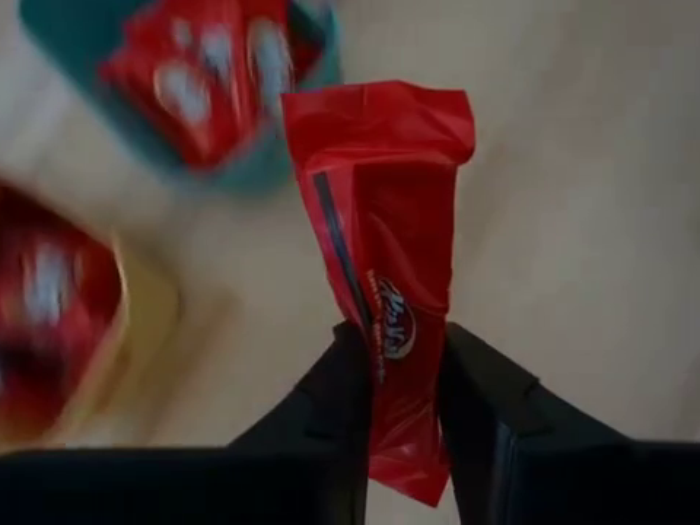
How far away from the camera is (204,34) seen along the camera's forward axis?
0.754ft

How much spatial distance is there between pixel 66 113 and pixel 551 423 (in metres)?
0.324

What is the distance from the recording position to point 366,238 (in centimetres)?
8.1

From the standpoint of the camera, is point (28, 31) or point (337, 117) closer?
point (337, 117)

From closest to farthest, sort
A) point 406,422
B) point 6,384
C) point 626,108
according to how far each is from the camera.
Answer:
point 406,422, point 6,384, point 626,108

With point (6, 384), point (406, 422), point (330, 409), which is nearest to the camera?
point (330, 409)

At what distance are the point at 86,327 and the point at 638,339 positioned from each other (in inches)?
9.66

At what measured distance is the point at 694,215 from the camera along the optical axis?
0.695 feet

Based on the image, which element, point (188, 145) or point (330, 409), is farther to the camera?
point (188, 145)

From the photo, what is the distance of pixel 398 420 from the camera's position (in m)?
0.093

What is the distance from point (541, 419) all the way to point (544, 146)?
19.6 cm

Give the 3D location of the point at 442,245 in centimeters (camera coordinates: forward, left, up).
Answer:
(8.3, -1.6, 0.3)

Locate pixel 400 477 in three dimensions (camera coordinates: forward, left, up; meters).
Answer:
(0.099, -0.011, -0.046)

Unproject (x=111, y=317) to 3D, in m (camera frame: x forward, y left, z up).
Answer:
(0.206, 0.105, -0.024)

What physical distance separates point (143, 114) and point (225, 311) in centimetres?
10.8

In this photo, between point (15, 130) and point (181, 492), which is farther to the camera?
point (15, 130)

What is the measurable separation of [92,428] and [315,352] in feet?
0.431

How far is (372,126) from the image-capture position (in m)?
0.083

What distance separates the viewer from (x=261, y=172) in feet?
0.761

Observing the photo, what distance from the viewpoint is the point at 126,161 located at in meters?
0.275

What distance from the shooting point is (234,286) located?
0.249 m

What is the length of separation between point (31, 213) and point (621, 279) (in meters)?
0.280

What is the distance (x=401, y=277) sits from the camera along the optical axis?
84 millimetres
